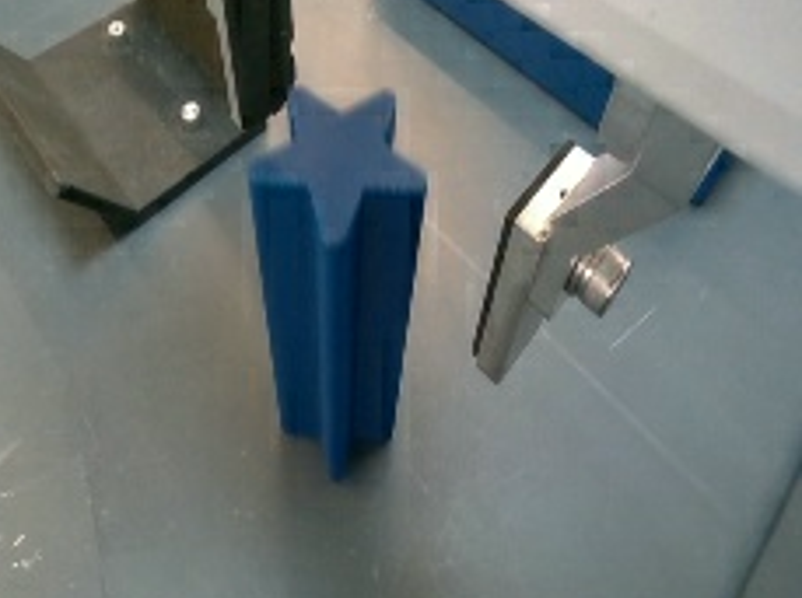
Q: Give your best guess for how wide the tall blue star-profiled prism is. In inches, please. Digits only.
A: 1.6
